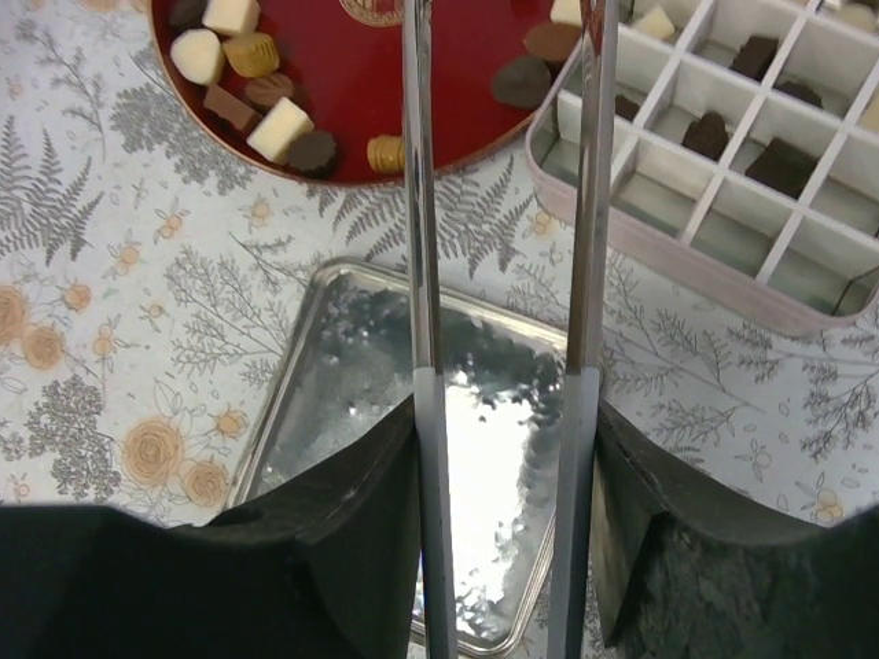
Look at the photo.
| the red plate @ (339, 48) camera distance | 0.375 m |
| the chocolate @ (522, 83) camera distance | 0.337 m |
| the red plate sideways correction | left by 0.107 m |
